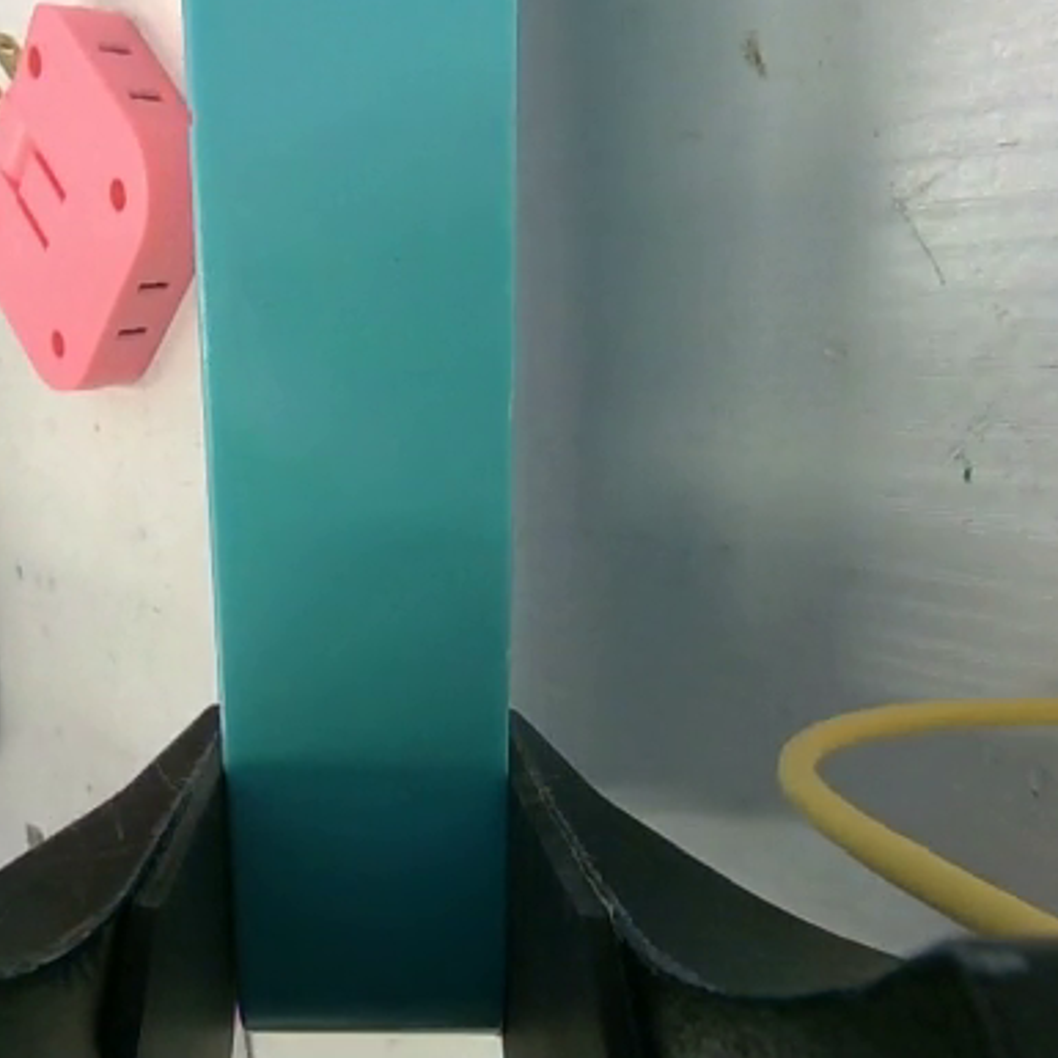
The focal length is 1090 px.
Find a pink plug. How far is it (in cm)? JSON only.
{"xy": [86, 204], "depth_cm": 20.5}
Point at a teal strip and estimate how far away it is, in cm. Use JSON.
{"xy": [347, 53], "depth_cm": 10.4}
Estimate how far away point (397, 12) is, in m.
0.103
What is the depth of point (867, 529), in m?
0.129
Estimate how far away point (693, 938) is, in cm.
7.2
